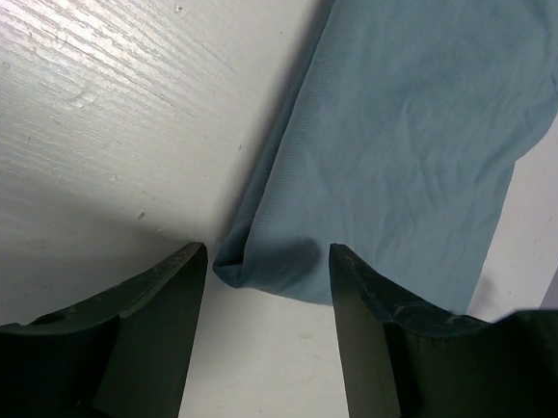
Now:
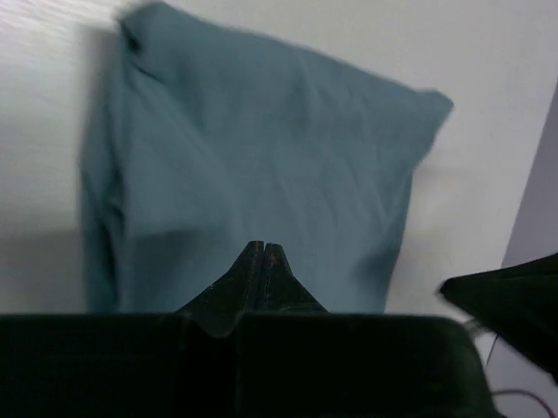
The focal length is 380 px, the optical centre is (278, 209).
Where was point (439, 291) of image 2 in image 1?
moved
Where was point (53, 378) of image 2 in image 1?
on the gripper
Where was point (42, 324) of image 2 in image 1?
on the gripper
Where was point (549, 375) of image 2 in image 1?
out of view
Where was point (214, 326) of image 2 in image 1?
on the gripper
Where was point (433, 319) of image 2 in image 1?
on the gripper
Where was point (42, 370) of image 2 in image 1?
on the gripper
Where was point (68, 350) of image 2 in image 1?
on the gripper
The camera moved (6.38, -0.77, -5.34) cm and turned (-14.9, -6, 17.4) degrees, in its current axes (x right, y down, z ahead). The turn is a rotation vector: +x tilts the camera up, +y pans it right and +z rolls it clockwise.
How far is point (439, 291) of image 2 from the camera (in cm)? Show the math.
Match in image 1: it moved, so can't triangulate
Depth by eye ≈ 24.6 cm
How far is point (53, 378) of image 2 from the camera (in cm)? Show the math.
Match in image 1: it moves with the camera, so can't triangulate
Depth by eye ≈ 3.1 cm
